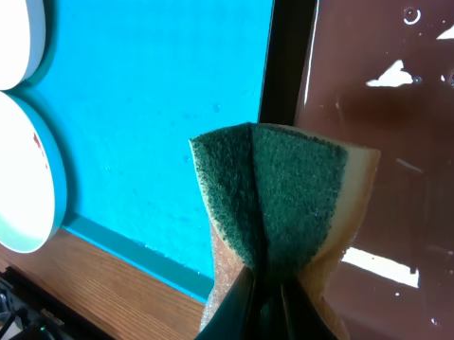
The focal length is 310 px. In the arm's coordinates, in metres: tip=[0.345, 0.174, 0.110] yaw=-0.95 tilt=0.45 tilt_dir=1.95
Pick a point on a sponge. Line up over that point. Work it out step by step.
Sponge: at (284, 179)
Going straight down, the gripper lands at: (344, 172)
Error right in the image ≈ 0.003 m
Error up in the image ≈ 0.032 m (measured parallel to the ground, though from here the point appears below the landing spot)
Image right, in the arm's axes = (cos(yaw), sin(yaw)) = (cos(-0.95), sin(-0.95)) = (0.582, -0.813)
Image up, in the arm's axes = (-sin(yaw), cos(yaw)) = (0.813, 0.582)
Move = error right · image right + error up · image up = 0.003 · (0.582, -0.813) + 0.032 · (0.813, 0.582) = (0.028, 0.016) m
Target = tip + move = (0.345, 0.174) + (0.028, 0.016) = (0.373, 0.190) m
Length of the move = √(0.028² + 0.016²) = 0.032 m
Lined up already (within 0.02 m)? 0.032 ≥ 0.02, so no
